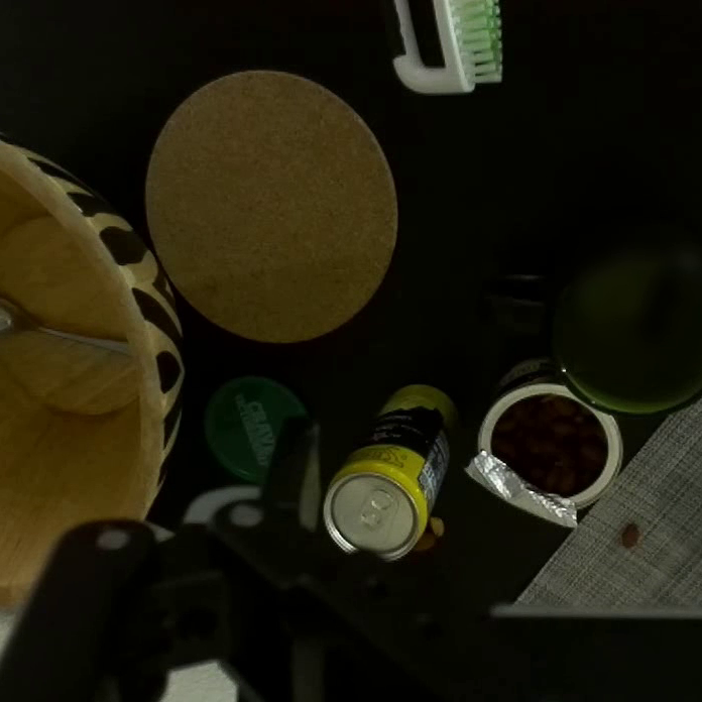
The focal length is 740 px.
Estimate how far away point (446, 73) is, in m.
0.438
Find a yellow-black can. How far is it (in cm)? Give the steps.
Position in the image: (380, 497)
Endpoints: (350, 455), (439, 486)
Size in the image = √((439 - 350)² + (486 - 455)²) = 94 px
Actual size ≈ 5.5 cm
Depth = focal length · actual size / size in the image = 740 · 5.5 / 94 = 43.3 cm
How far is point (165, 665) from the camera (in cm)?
11.4
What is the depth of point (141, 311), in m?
0.393
